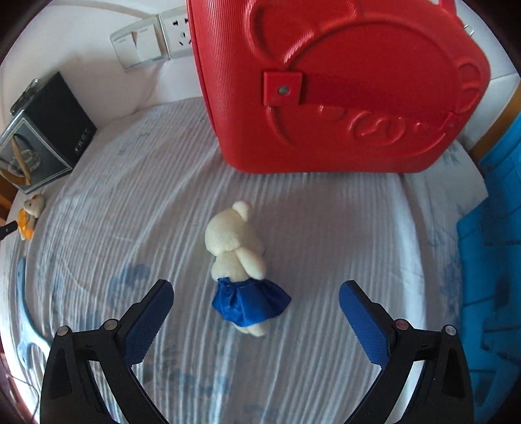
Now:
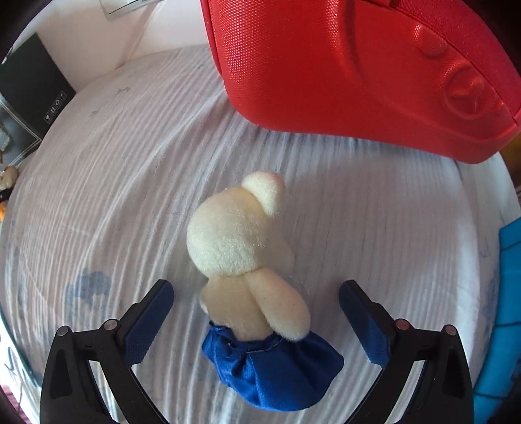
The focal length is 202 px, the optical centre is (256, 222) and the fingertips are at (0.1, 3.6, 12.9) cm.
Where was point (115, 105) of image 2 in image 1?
[140, 147]
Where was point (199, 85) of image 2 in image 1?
[203, 137]
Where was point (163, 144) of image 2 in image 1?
[183, 180]
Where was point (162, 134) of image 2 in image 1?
[182, 173]
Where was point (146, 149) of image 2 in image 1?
[172, 183]
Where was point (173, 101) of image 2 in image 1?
[186, 149]
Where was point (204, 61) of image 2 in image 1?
[204, 115]
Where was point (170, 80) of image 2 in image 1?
[181, 130]
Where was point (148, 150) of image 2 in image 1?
[174, 184]
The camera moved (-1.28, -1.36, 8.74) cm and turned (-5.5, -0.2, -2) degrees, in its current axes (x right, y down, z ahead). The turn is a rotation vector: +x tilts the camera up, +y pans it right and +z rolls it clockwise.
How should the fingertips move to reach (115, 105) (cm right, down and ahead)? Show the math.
Match in image 1: (140, 147)
Lens distortion: too large to triangulate
Depth by eye ≈ 15.6 cm
Right of the camera ≈ -15.8 cm
Down from the camera ≈ -13.1 cm
Offset = (right, down, depth) - fingertips = (-15.8, -13.1, 15.6) - (0.1, 3.6, 12.9) = (-15.9, -16.7, 2.7) cm
Between the fingers? no
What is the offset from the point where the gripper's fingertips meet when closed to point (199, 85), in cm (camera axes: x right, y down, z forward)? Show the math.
Match in image 1: (203, 137)
Lens distortion: too large to triangulate
Depth by eye ≈ 15.4 cm
Right of the camera ≈ -5.4 cm
Down from the camera ≈ -12.9 cm
Offset = (right, down, depth) - fingertips = (-5.4, -12.9, 15.4) - (0.1, 3.6, 12.9) = (-5.5, -16.5, 2.5) cm
Between the fingers? no
